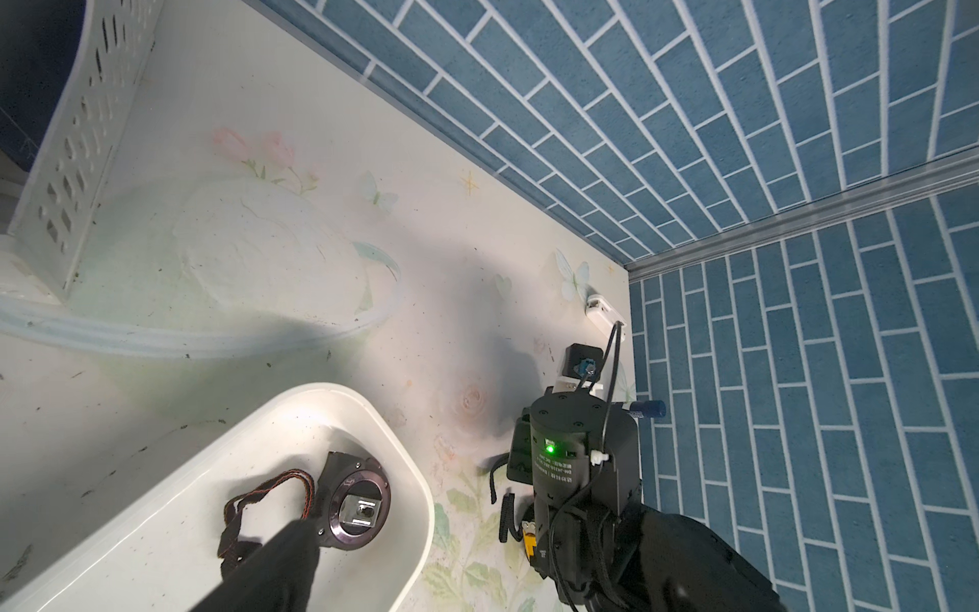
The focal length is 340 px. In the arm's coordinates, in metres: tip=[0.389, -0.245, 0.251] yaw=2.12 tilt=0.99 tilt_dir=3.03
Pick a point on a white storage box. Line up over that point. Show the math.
White storage box: at (148, 564)
Going straight down, the gripper lands at: (267, 458)
Offset right in the image ≈ -0.059 m
Offset up in the image ≈ -0.056 m
Image right, in the arm's axes = (cos(yaw), sin(yaw)) = (cos(2.12), sin(2.12)) = (-0.522, 0.853)
Image up, in the arm's axes = (-sin(yaw), cos(yaw)) = (-0.853, -0.522)
Move = offset right × image right + offset up × image up = -0.059 × (-0.522, 0.853) + (-0.056) × (-0.853, -0.522) = (0.079, -0.021) m
Target = tip + move = (0.389, -0.245) + (0.079, -0.021) = (0.468, -0.266) m
Distance to move = √(0.079² + (-0.021)²) = 0.082 m
Lined up before the move (within 0.02 m)? 0.082 ≥ 0.02, so no
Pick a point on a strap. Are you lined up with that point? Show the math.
Strap: at (232, 551)
Going straight down, the gripper lands at: (267, 458)
Offset right in the image ≈ -0.016 m
Offset up in the image ≈ -0.055 m
Image right, in the arm's axes = (cos(yaw), sin(yaw)) = (cos(2.12), sin(2.12)) = (-0.522, 0.853)
Image up, in the arm's axes = (-sin(yaw), cos(yaw)) = (-0.853, -0.522)
Move = offset right × image right + offset up × image up = -0.016 × (-0.522, 0.853) + (-0.055) × (-0.853, -0.522) = (0.055, 0.015) m
Target = tip + move = (0.389, -0.245) + (0.055, 0.015) = (0.444, -0.230) m
Distance to move = √(0.055² + 0.015²) = 0.057 m
Lined up (within 0.02 m)? 0.057 ≥ 0.02, so no
